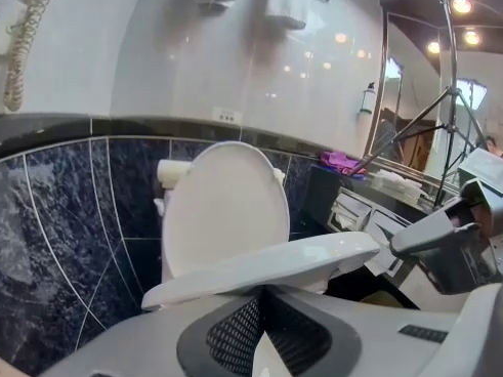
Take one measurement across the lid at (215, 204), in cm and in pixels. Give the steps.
Physical size ≈ 31.7 cm
Endpoints: (164, 221), (280, 183)
Size in the image = √((280 − 164)² + (221 − 183)²) = 122 px
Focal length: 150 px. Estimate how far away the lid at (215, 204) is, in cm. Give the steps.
Distance = focal length × physical size / size in the image = 150 × 31.7 / 122 = 39.0 cm
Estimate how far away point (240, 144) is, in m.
0.37
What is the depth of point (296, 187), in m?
0.71
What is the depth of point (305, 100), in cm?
54.1
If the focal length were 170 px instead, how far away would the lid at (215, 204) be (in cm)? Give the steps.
Distance = focal length × physical size / size in the image = 170 × 31.7 / 122 = 44.2 cm
